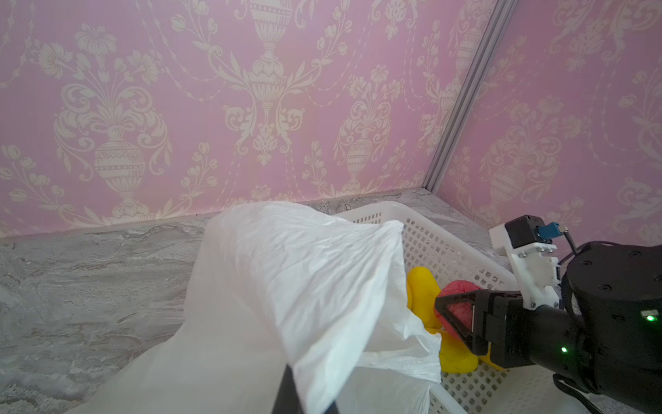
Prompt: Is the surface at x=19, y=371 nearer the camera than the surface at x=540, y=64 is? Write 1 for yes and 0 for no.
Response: 1

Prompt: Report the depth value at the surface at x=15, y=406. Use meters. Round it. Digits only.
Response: 0.26

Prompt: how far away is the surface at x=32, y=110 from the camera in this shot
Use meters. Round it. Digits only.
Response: 0.38

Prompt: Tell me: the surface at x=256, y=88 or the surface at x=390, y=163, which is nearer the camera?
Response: surface at x=256, y=88

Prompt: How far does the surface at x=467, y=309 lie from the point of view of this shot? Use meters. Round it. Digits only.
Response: 0.35

